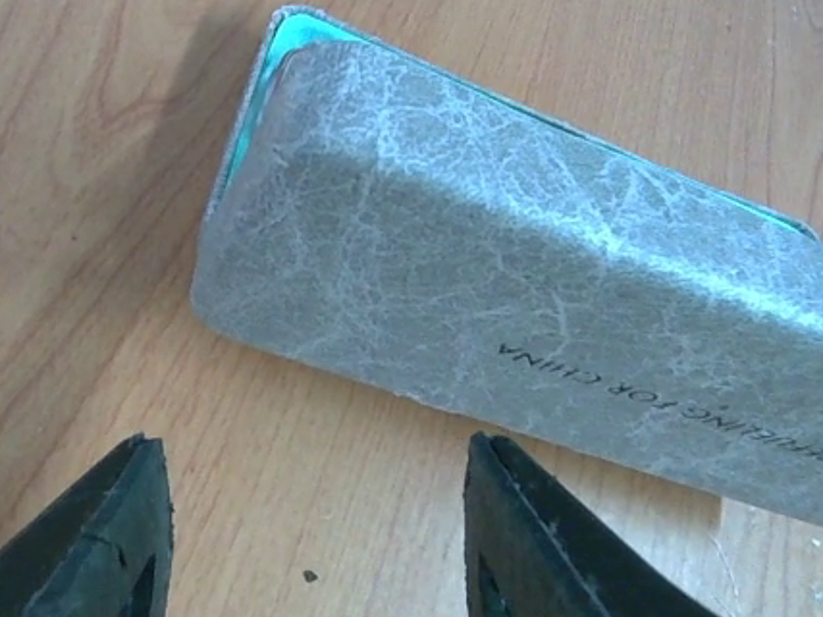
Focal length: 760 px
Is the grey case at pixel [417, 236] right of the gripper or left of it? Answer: right
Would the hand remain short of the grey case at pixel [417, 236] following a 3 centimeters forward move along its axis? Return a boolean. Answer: false
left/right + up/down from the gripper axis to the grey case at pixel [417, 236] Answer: right: 1.2 centimeters, up: 2.8 centimeters
